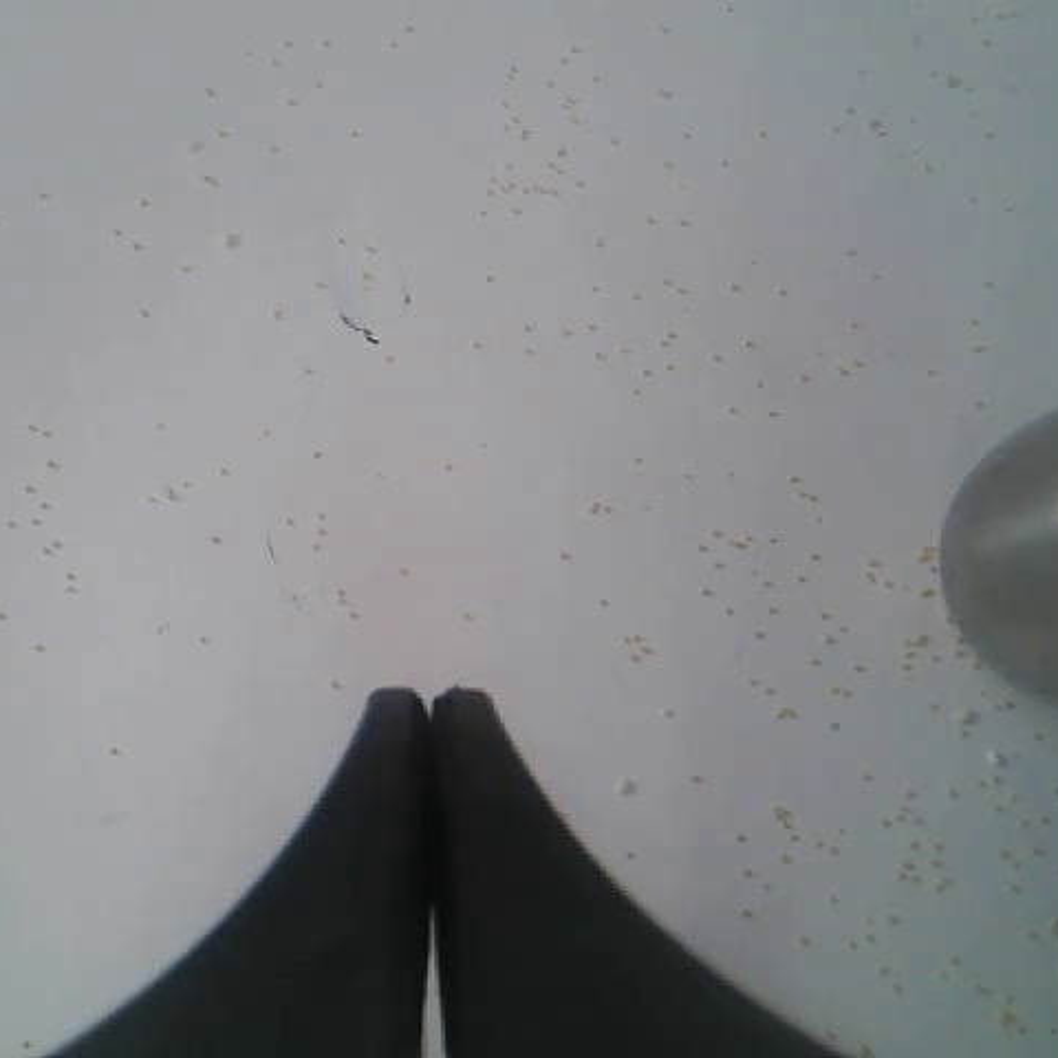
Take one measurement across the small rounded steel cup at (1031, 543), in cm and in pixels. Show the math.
Actual size ≈ 6.6 cm
Edges: (1031, 424), (1031, 693)
Apparent size = 693 - 424 = 269 px
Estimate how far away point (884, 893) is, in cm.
27.3
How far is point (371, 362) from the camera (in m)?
0.315
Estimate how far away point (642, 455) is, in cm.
30.5
